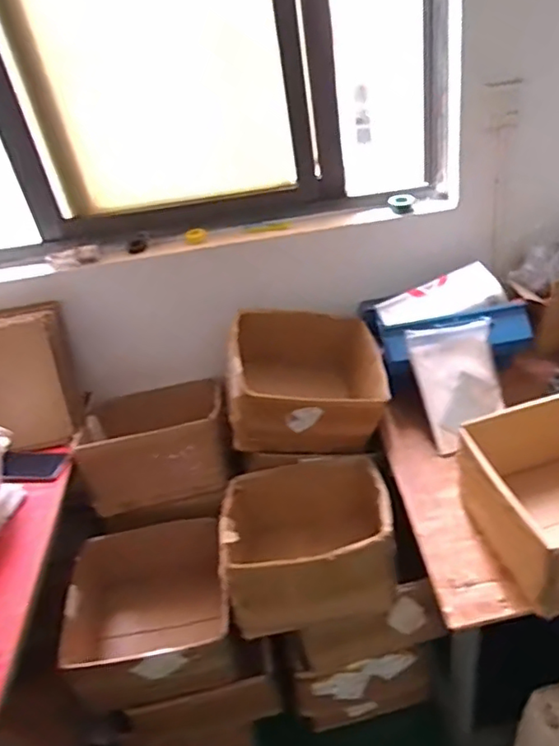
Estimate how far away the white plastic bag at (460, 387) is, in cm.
133.0
